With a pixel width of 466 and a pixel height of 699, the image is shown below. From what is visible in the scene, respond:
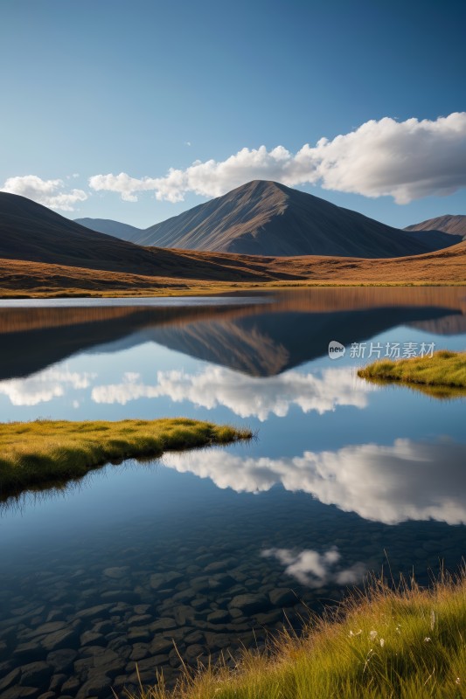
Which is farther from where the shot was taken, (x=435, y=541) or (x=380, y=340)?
(x=380, y=340)

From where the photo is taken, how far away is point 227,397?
3528 cm

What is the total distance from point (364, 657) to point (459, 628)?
1.68 meters

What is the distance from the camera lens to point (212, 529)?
48.9 feet

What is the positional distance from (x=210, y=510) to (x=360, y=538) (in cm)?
463

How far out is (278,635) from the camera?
9.97m

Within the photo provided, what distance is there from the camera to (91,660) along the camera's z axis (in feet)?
31.0

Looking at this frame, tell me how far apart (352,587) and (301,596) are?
1.20 m

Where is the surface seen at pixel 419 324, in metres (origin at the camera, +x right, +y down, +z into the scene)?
(27.84, -3.73, 79.12)

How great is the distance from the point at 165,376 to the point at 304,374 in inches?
465

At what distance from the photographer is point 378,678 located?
6129 millimetres

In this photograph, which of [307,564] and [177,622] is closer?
[177,622]

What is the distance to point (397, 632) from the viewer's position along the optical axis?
24.0 ft

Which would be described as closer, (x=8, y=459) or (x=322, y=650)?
(x=322, y=650)

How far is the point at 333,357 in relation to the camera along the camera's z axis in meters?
52.9

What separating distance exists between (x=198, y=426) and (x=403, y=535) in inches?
499

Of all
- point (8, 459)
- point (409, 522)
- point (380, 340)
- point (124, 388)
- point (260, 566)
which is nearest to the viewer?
point (260, 566)

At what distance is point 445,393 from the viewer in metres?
34.4

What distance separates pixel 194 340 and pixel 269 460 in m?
44.6

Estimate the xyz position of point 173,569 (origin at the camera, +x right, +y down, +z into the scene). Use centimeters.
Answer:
(-142, 524, 1262)

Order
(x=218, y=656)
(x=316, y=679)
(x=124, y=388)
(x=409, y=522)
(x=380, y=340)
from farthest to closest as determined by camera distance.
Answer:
(x=380, y=340) → (x=124, y=388) → (x=409, y=522) → (x=218, y=656) → (x=316, y=679)

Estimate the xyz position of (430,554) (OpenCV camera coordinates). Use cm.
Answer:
(491, 509, 1315)

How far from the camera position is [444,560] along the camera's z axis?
1270 cm
